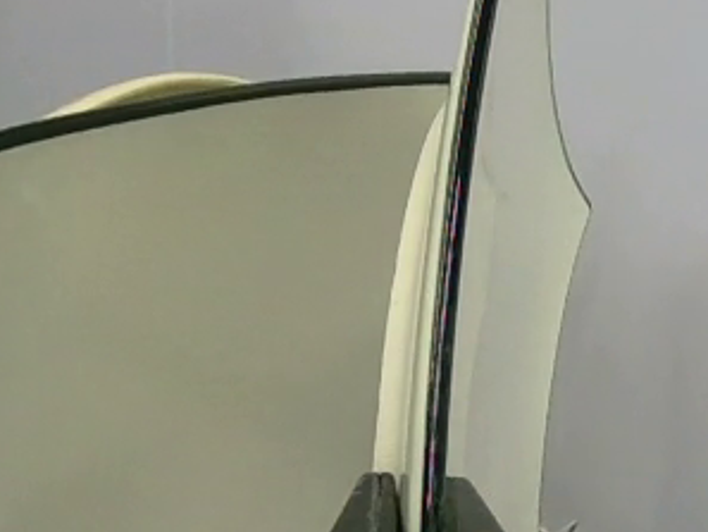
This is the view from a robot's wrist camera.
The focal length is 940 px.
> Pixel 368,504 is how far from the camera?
The camera is separated from pixel 368,504 by 12.1 centimeters.
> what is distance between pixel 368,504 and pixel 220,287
The Euclidean distance from pixel 368,504 to pixel 220,287 measures 17.7 centimeters.
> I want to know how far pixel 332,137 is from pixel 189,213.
The straight-line distance between pixel 332,137 and pixel 189,213 is 5.6 centimeters.
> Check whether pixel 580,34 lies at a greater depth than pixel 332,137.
Yes
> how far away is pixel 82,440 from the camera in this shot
In this image, the depth of pixel 82,440 is roughly 27.3 centimeters.
